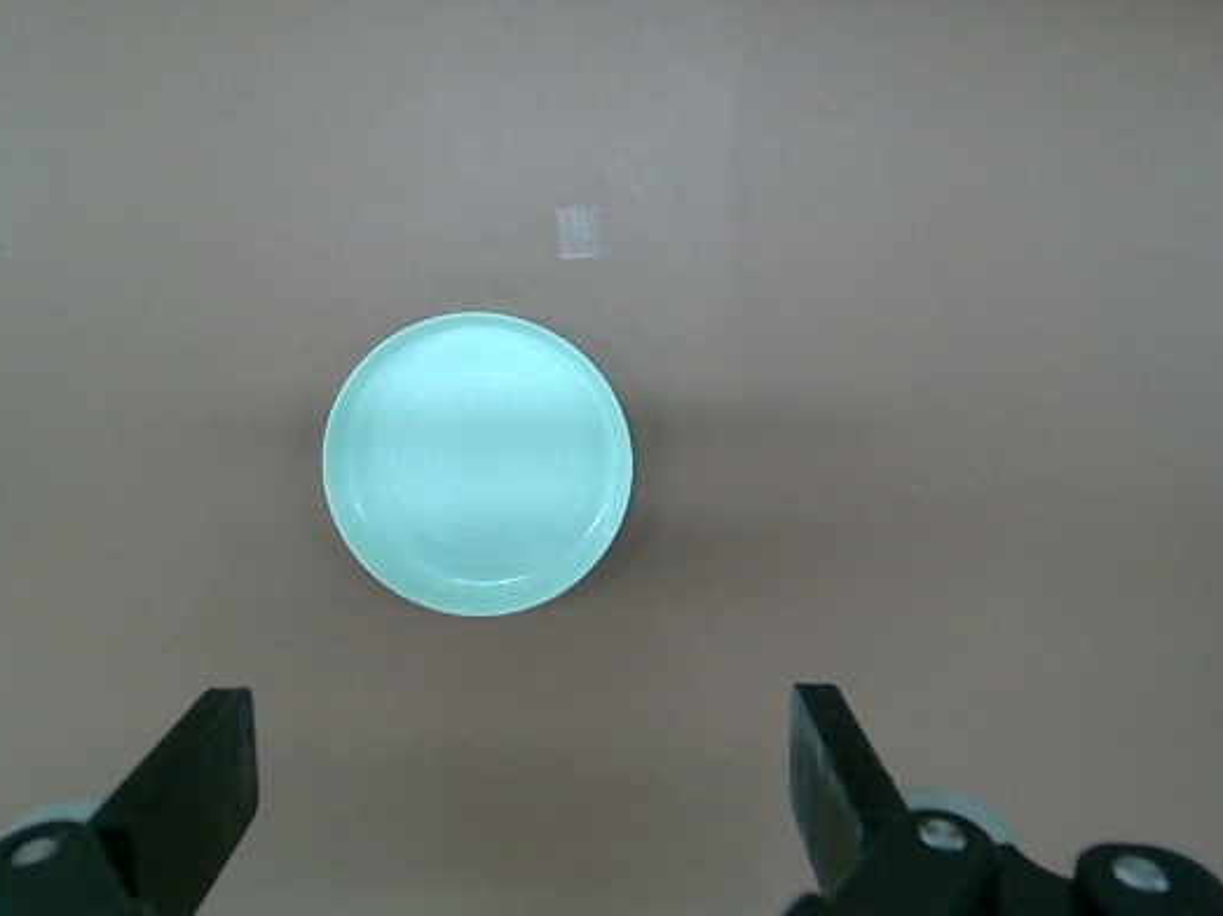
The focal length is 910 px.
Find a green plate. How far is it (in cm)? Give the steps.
Pixel: (476, 441)
Edges: (324, 465), (631, 465)
Apparent size = 631 - 324 = 307 px
True size ≈ 18.6 cm
Depth = focal length * true size / apparent size = 910 * 18.6 / 307 = 55.1 cm
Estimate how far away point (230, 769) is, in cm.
14.0
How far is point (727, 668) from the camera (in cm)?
57.4
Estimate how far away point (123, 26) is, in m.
0.527
